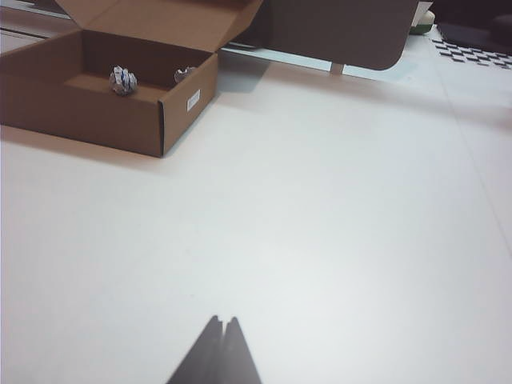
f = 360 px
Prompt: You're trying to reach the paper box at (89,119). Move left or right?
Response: The answer is left.

